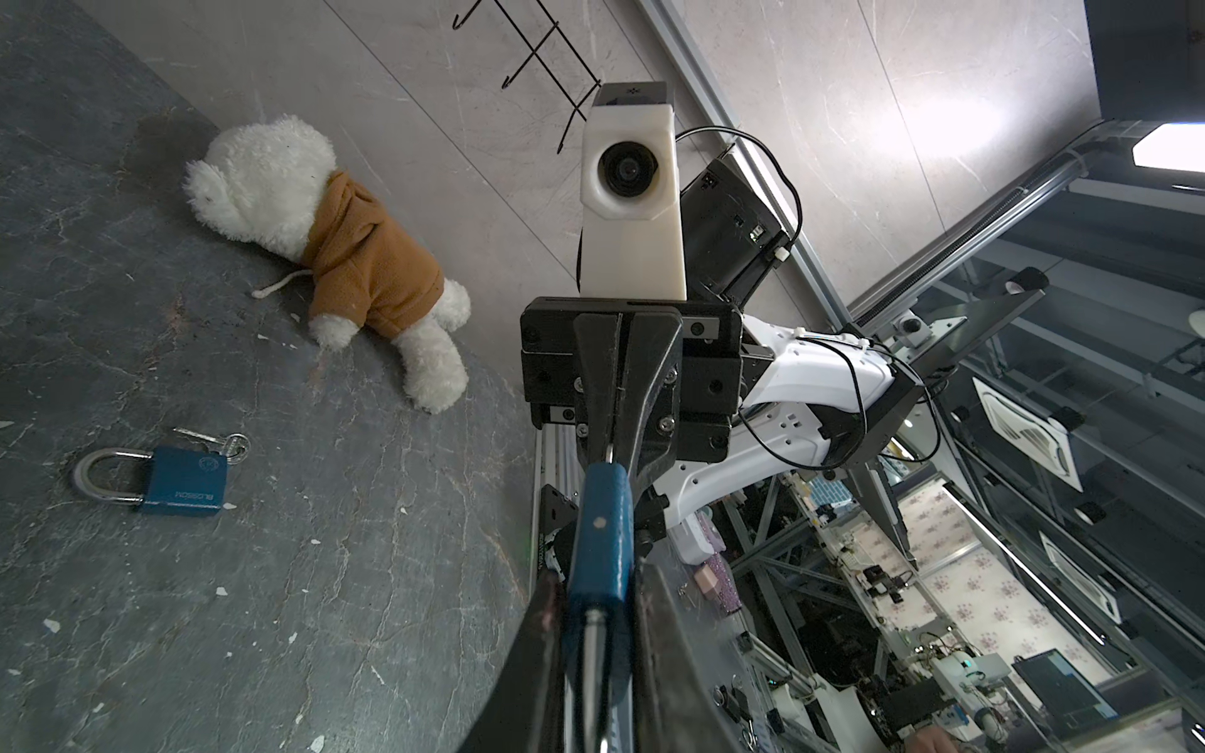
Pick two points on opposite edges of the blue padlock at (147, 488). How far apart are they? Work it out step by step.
Physical size: about 3.2 cm
Edge pixels: (145, 511), (152, 452)
Size in pixels = sqrt((152 - 145)^2 + (511 - 452)^2) = 59 px
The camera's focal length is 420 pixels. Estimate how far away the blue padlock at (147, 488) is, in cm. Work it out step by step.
Distance from the camera = focal length * physical size / size in pixels = 420 * 3.2 / 59 = 22.8 cm
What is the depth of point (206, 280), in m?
0.356
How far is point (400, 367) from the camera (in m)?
0.487
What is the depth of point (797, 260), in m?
0.663
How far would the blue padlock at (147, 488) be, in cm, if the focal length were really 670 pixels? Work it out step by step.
Distance from the camera = focal length * physical size / size in pixels = 670 * 3.2 / 59 = 36.3 cm
